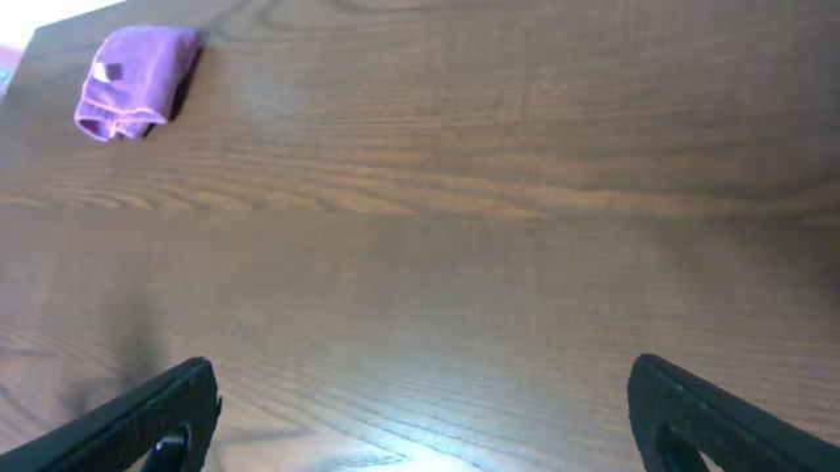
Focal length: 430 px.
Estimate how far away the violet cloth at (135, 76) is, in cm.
53.4
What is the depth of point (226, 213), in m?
0.433
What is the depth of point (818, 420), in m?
0.216
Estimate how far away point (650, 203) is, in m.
0.277
